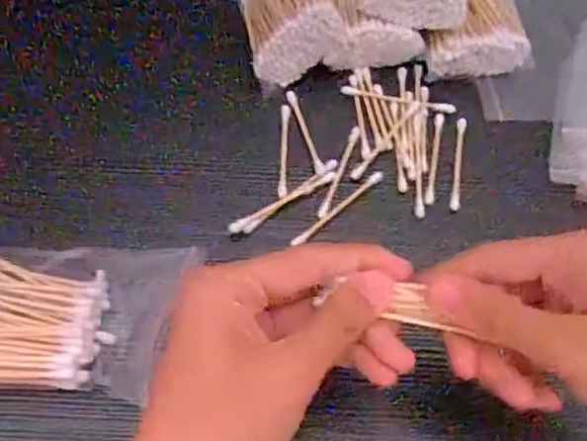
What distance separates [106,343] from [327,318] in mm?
116

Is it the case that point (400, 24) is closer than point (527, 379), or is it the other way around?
point (527, 379)

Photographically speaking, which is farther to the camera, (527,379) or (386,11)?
(386,11)

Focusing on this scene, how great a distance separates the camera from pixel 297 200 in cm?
33.4

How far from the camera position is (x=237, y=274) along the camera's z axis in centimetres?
21.8

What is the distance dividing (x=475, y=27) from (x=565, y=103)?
7.1 centimetres

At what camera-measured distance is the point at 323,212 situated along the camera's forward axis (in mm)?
331

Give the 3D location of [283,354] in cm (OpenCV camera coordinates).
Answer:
(-0.4, 4.7, 21.8)

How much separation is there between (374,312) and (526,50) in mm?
228

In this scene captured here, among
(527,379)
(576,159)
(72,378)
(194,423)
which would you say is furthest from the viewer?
(576,159)

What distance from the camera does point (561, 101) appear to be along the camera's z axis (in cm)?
36.9

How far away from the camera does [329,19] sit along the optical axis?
37.2 centimetres

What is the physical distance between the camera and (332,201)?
0.335 meters

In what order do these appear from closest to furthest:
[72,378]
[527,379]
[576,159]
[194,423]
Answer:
1. [194,423]
2. [527,379]
3. [72,378]
4. [576,159]

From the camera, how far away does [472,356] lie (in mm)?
236

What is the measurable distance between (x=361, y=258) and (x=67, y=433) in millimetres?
169

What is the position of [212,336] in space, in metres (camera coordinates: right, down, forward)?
(-0.027, 0.039, 0.209)

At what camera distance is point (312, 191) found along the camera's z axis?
0.337 metres

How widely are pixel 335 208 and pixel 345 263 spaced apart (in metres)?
0.100

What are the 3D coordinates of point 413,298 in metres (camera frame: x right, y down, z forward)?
(0.047, 0.030, 0.241)

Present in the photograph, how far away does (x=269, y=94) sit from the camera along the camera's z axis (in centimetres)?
37.8
